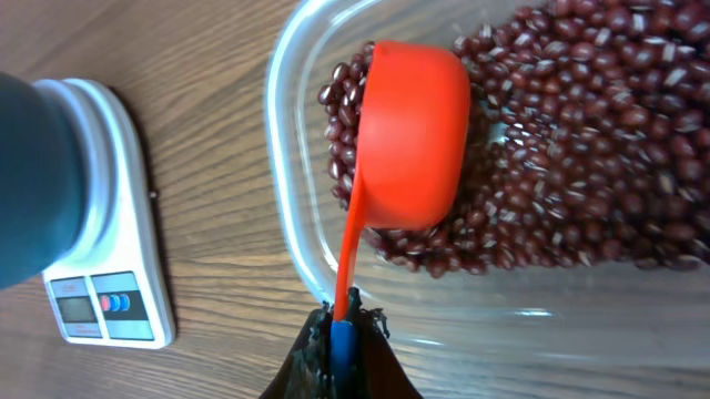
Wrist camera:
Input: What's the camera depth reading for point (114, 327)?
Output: Somewhere near 11.3 inches.
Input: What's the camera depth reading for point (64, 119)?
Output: Somewhere near 9.6 inches.
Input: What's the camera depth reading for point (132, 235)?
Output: Somewhere near 10.1 inches.
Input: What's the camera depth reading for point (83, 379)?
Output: Somewhere near 13.8 inches.
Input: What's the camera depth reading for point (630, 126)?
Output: Somewhere near 4.4 inches.
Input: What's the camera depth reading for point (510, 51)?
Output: Somewhere near 5.2 inches.
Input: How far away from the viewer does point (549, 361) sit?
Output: Point (549, 361) sits about 6.0 inches away.
